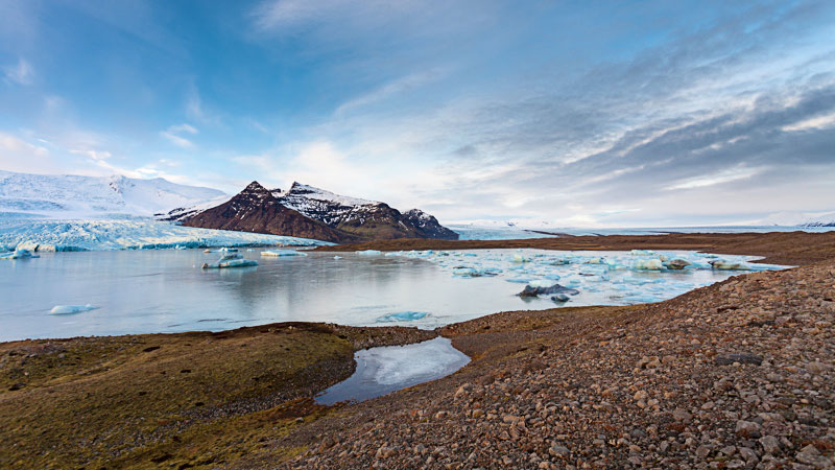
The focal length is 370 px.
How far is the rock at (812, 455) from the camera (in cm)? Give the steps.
Endpoints: (796, 452), (834, 465)
Real size ≈ 34.3 cm
Size in pixels = √((834 − 796)² + (465 − 452)²) = 40 px
Depth = focal length × real size / size in pixels = 370 × 34.3 / 40 = 317.3 cm
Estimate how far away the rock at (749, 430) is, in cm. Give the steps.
Endpoints: (734, 428), (760, 431)
Real size ≈ 26.2 cm
Size in pixels = √((760 − 734)² + (431 − 428)²) = 26 px
Depth = focal length × real size / size in pixels = 370 × 26.2 / 26 = 372.8 cm
